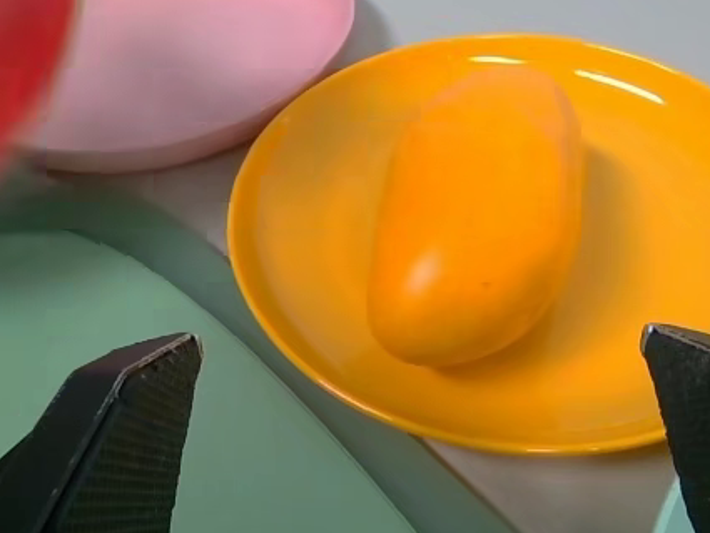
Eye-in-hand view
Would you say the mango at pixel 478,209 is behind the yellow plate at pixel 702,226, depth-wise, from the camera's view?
nope
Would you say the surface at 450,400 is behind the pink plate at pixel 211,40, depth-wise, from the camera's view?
nope
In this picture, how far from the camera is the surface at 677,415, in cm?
9.2 cm from the camera.
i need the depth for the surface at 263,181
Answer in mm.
246 mm from the camera.
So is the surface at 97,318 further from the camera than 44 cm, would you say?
nope
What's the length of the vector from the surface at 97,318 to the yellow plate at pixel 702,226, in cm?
Somewhere around 21.2 cm.
